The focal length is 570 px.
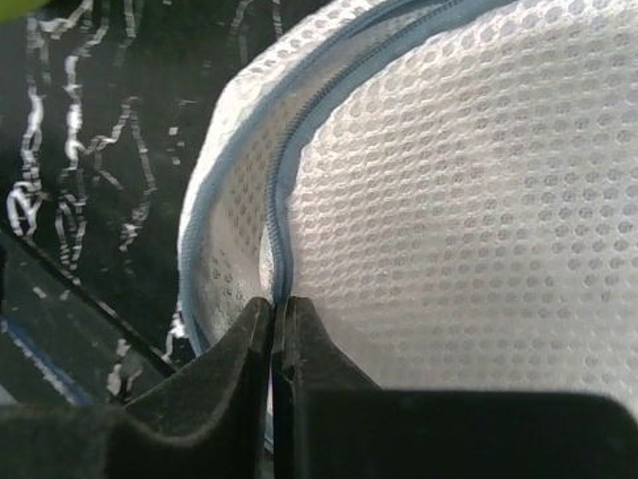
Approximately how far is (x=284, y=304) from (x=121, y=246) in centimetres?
16.4

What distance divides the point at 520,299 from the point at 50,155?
0.26 m

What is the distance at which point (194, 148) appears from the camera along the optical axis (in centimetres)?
24.4

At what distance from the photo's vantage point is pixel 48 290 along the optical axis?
338 mm

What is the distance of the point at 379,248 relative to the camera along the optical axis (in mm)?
146

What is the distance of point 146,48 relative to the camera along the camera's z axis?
0.805 feet

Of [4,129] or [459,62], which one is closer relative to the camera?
[459,62]

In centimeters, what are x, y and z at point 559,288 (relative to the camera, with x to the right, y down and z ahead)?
(5.7, 1.2, 13.5)

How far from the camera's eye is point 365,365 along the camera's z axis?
15.6 cm

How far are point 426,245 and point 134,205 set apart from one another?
177 millimetres

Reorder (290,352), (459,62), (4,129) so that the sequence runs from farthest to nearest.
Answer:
1. (4,129)
2. (459,62)
3. (290,352)

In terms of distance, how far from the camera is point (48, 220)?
0.32 m

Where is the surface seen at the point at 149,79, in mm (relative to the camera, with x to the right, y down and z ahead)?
(-75, -70, 249)

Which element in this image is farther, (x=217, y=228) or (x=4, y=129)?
(x=4, y=129)

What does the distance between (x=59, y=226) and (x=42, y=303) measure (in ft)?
0.20

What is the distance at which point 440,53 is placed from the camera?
0.13 m

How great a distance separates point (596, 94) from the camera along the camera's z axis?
0.397ft

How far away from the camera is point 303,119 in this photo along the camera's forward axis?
0.14 metres

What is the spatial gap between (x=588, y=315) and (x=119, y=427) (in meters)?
0.12

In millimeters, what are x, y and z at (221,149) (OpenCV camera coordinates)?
(-26, -24, 152)

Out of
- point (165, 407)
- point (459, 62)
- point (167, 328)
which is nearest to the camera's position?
point (165, 407)

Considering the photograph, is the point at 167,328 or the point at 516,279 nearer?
the point at 516,279

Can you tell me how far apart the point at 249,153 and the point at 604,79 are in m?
0.09
